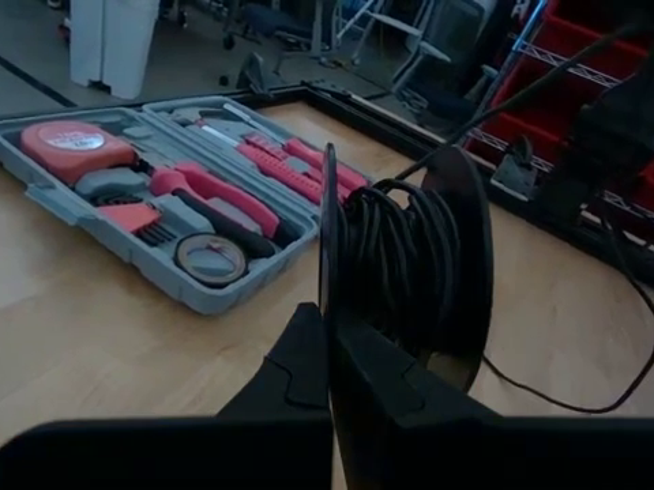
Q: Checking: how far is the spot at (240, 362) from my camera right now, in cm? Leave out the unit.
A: 22.4
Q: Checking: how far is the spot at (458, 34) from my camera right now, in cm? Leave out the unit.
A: 317.5
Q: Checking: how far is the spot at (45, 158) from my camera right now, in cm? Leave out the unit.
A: 25.9
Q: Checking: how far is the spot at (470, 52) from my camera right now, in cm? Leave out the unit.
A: 313.4
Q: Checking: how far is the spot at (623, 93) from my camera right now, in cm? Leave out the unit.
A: 48.5
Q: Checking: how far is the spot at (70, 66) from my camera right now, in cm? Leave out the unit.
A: 243.8
